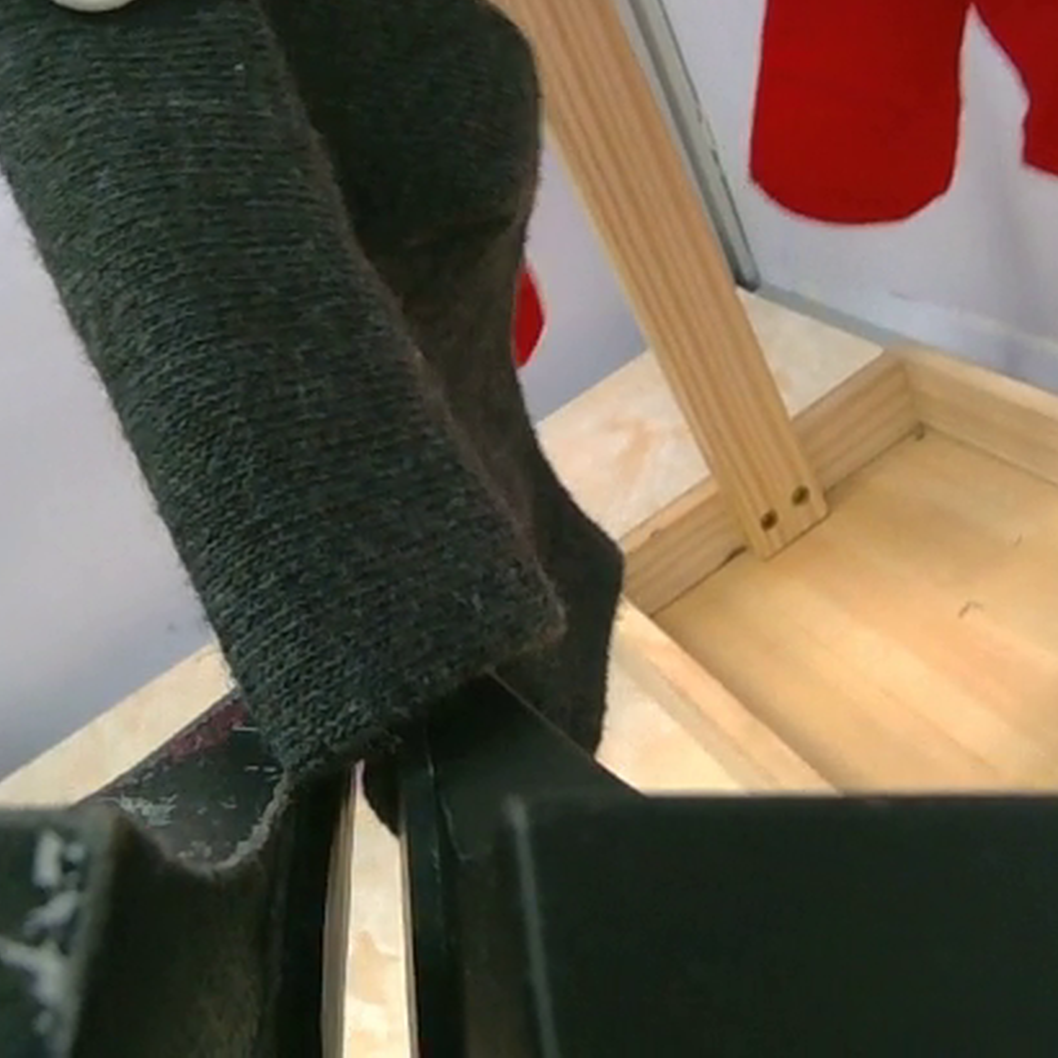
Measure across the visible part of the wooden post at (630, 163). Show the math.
True size ≈ 5.1 cm
Opposite edges: (578, 189), (676, 141)
Apparent size = sqrt((676 - 578)^2 + (189 - 141)^2) = 109 px
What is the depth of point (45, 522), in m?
0.79
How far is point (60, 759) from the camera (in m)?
0.78
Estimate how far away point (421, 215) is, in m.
0.11
